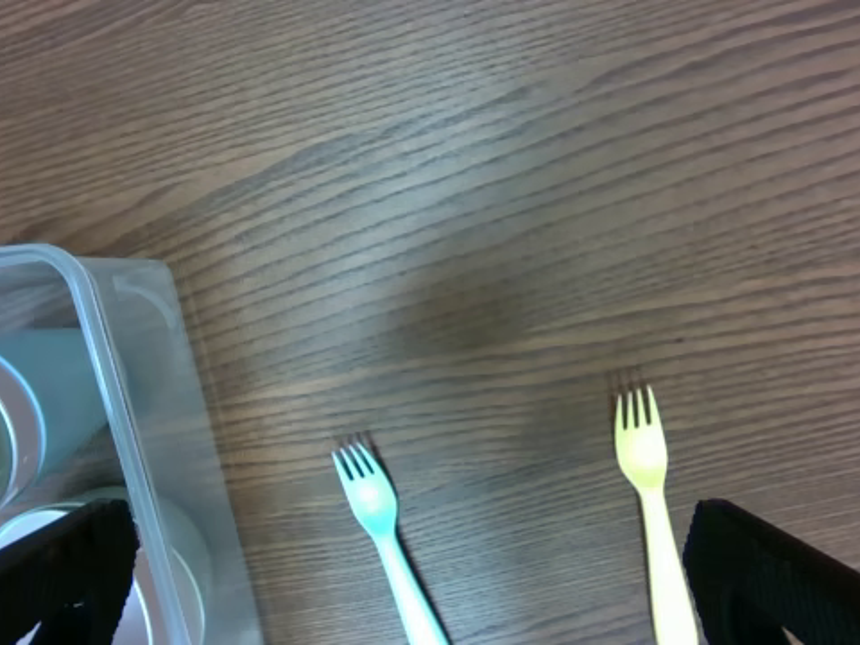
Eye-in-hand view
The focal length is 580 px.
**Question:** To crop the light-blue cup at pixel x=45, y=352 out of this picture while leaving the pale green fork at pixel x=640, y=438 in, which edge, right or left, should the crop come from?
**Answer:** left

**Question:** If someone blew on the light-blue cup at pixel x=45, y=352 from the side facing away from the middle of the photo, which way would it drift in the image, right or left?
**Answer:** right

